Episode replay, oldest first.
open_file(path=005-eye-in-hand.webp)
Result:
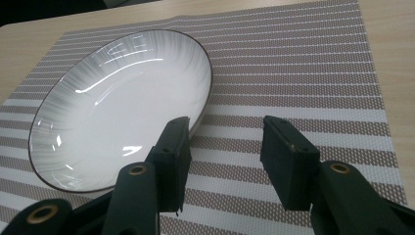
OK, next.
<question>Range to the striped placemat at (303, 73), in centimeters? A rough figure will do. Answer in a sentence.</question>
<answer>The depth is 20 cm.</answer>
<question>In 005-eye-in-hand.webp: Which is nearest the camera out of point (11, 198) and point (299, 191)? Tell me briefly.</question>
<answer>Should be point (299, 191).</answer>
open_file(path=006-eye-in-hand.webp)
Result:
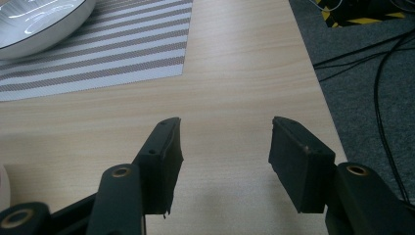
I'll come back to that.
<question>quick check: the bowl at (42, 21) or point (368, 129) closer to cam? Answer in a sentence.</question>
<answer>It's the bowl at (42, 21).</answer>
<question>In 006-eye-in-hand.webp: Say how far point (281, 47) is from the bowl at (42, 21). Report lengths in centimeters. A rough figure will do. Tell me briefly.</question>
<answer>approx 37 cm</answer>
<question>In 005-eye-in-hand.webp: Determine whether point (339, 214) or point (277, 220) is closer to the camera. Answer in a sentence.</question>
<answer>Point (339, 214) is closest.</answer>
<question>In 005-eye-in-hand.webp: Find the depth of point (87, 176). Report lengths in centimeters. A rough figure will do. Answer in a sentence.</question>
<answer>It's about 19 cm away.</answer>
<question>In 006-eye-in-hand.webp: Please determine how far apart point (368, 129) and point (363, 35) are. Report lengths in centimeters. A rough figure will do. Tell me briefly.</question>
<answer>56 cm</answer>
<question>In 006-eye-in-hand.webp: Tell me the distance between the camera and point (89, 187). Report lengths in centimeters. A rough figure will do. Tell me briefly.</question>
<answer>Approximately 15 cm.</answer>
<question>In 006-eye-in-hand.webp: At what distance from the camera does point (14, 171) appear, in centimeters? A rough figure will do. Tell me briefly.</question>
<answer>17 cm.</answer>
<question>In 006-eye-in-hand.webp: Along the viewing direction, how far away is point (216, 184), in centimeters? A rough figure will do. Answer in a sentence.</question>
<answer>The depth is 13 cm.</answer>
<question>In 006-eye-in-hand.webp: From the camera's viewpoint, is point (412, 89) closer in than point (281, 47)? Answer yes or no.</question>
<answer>No</answer>
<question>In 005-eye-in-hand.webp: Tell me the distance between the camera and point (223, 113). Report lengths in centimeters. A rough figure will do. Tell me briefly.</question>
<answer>Maybe 20 cm.</answer>
